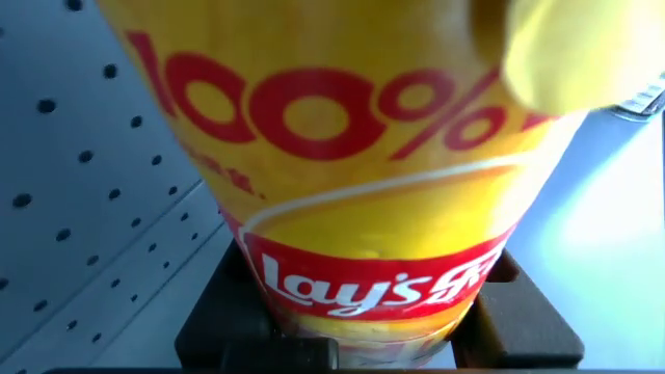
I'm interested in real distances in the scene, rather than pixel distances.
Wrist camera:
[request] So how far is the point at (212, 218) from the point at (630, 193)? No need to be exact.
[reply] roughly 33 cm
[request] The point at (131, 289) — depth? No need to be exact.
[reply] roughly 21 cm
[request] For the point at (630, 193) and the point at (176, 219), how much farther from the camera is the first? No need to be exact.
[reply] roughly 7 cm
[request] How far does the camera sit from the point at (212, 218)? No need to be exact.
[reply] roughly 24 cm
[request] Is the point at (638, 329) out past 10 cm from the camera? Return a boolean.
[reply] true
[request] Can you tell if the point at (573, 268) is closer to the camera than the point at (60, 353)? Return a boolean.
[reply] false
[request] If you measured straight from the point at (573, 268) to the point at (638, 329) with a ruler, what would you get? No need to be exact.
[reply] roughly 5 cm
